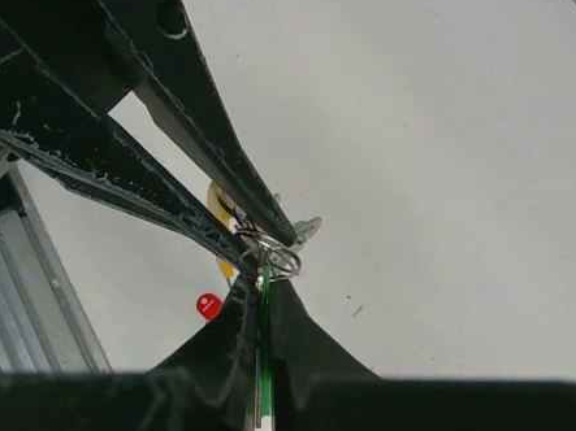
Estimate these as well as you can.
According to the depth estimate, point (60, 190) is 0.515 m from the camera.
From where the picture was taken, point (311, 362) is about 0.082 m away.
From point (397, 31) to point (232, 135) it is 0.546 m.
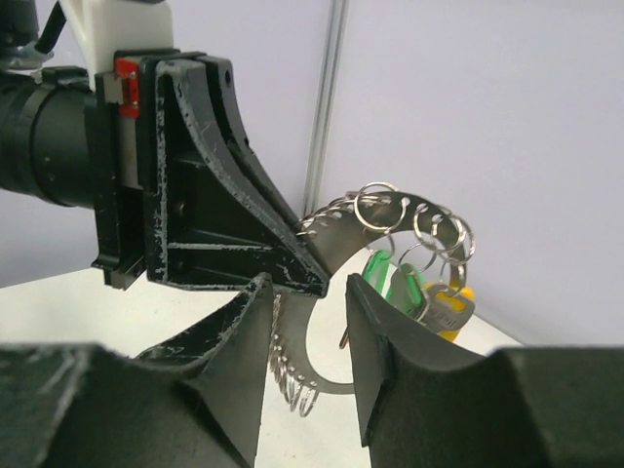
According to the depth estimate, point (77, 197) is 0.169 m from the camera.
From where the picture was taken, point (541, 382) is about 0.032 m away.
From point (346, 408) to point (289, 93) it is 0.667 m.
